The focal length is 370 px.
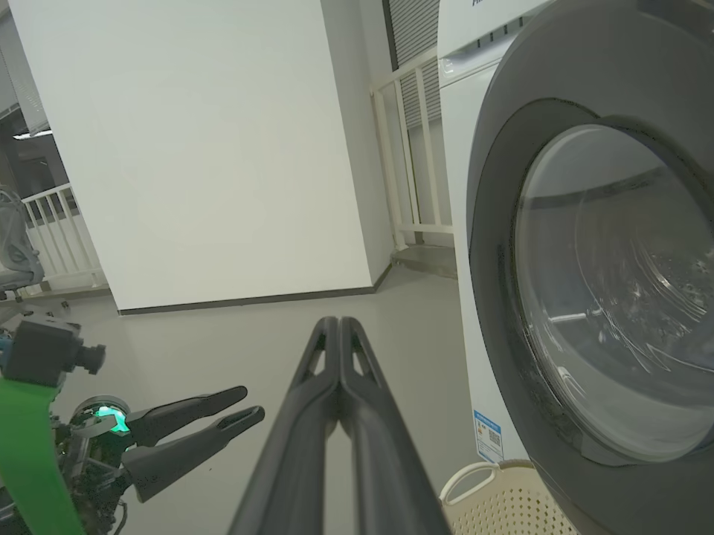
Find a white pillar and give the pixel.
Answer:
(187, 148)

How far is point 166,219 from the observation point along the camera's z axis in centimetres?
183.5

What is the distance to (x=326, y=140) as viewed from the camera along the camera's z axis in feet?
5.101

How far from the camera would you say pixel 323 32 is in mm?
1424

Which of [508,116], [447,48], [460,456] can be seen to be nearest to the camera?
[508,116]

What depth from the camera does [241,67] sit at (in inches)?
59.76

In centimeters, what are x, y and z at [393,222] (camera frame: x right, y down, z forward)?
(18.5, -23.5, 193.9)

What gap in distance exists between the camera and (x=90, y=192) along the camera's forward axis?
188.8 cm

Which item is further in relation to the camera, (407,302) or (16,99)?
(16,99)

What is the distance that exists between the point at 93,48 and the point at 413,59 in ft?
4.977

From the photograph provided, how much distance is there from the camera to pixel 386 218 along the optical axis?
1883 millimetres

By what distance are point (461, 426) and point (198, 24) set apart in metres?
1.791

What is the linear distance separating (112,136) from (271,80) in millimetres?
926

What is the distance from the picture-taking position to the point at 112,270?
201.0 cm

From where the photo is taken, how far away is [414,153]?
178.1 centimetres

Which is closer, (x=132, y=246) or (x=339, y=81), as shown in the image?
(x=339, y=81)

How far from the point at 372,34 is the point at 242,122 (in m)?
0.736

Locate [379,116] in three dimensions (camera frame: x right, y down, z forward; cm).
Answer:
(10.7, -73.3, 178.1)
